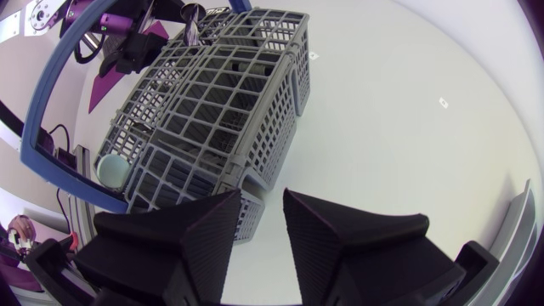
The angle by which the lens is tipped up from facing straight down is 24 degrees.
